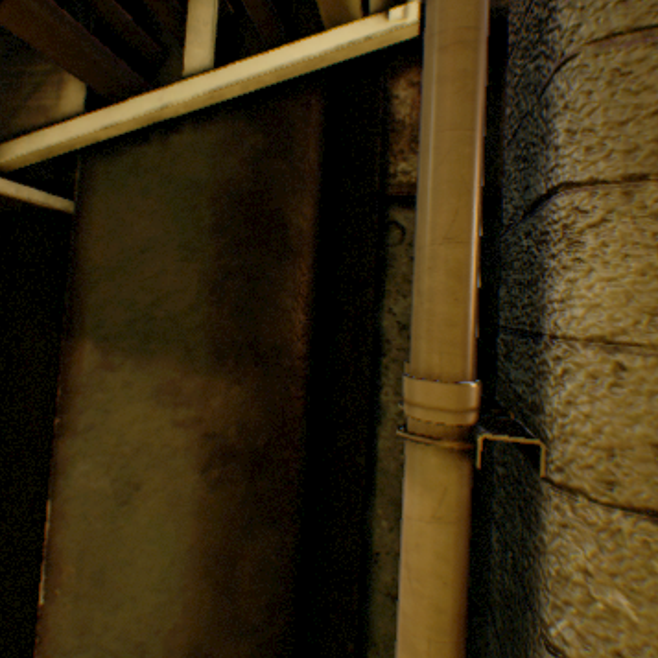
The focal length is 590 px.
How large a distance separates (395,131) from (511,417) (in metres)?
2.19

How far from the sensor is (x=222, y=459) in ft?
10.5

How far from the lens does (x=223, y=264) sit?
316cm

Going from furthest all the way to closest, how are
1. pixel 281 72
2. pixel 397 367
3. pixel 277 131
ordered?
pixel 397 367 → pixel 277 131 → pixel 281 72

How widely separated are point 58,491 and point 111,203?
167 centimetres

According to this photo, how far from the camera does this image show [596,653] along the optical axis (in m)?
1.65

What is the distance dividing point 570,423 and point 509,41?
1808mm

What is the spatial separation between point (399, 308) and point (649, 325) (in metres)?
2.39

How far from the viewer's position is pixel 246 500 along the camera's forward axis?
3.21m

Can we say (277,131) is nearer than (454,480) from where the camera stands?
No

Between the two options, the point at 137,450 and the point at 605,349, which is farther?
the point at 137,450

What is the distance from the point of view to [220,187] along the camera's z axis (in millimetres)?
3143

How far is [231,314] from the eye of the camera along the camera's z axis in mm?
3161

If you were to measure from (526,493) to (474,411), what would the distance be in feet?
1.09

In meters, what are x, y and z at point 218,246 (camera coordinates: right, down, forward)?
(-0.62, -0.46, 3.16)

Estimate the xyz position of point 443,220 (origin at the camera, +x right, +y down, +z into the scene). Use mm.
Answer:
(347, -351, 1893)

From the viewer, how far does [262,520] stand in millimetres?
3254

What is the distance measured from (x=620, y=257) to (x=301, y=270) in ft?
6.32

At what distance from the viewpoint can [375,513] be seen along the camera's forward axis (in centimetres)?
396

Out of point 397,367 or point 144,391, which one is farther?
point 397,367

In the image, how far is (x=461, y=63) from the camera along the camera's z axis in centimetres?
187

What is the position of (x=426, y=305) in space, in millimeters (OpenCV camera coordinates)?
(293, -86, 1924)

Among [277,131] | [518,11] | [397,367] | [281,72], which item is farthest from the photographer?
[397,367]
